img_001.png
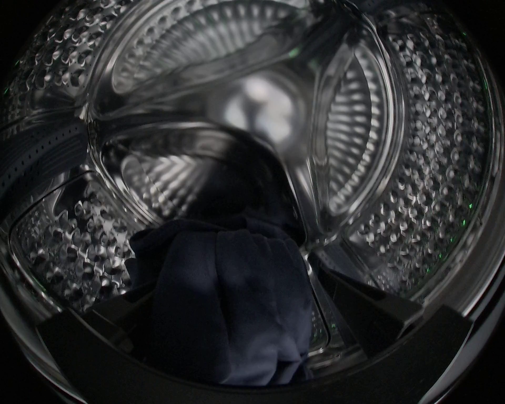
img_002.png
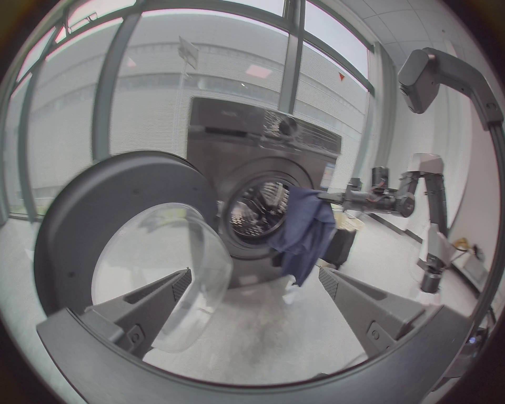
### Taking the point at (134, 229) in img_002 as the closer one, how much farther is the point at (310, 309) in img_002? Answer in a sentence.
Taking the point at (134, 229) in img_002 as the reference, the point at (310, 309) in img_002 is farther away by 42.9 centimetres.

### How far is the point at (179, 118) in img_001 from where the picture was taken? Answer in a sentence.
Along the camera's viewing axis, the point at (179, 118) in img_001 is 11.8 centimetres out.

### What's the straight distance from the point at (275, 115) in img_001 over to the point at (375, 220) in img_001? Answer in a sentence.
As the crow flies, the point at (275, 115) in img_001 to the point at (375, 220) in img_001 is 24.1 centimetres.

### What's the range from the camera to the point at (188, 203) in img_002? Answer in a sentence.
The point at (188, 203) in img_002 is at a depth of 25.5 centimetres.

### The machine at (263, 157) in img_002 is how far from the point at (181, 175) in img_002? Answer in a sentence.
The vector from the point at (181, 175) in img_002 to the machine at (263, 157) in img_002 has a length of 26.9 centimetres.

